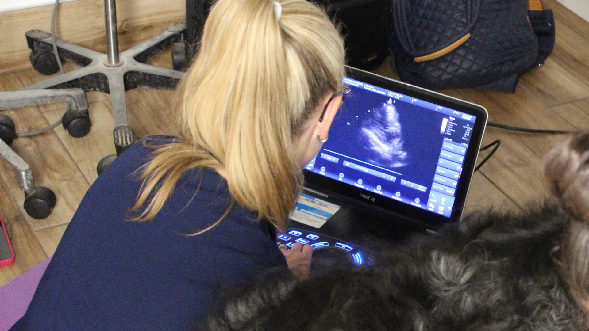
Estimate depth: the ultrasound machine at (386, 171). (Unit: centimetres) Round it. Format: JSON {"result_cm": 170}
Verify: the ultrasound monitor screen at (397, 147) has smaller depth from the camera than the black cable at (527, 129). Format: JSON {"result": true}
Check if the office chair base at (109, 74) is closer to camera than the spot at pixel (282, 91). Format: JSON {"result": false}
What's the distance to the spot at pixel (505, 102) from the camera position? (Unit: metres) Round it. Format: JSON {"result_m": 2.40}
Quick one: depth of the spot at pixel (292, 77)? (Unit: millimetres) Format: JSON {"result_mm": 1311}
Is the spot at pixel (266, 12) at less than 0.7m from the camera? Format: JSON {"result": false}
